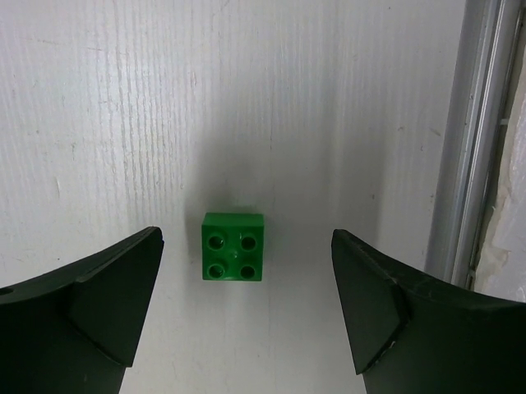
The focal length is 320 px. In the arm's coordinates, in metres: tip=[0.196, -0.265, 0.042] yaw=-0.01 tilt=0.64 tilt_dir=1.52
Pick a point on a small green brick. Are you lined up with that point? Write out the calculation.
Small green brick: pixel (233, 238)
Going straight down, the gripper lands at: (245, 227)
Gap right in the image ≈ -0.006 m
Gap up in the image ≈ -0.006 m
Image right, in the arm's axes = (cos(yaw), sin(yaw)) = (cos(-0.01), sin(-0.01)) = (1.000, -0.010)
Image up, in the arm's axes = (-sin(yaw), cos(yaw)) = (0.010, 1.000)
Move = gap right · image right + gap up · image up = -0.006 · (1.000, -0.010) + (-0.006) · (0.010, 1.000) = (-0.006, -0.006) m
Goal = tip + move = (0.196, -0.265) + (-0.006, -0.006) = (0.190, -0.271) m
Length of the move = √((-0.006)² + (-0.006)²) = 0.008 m
Lined up (within 0.02 m)? 0.008 < 0.02, so yes
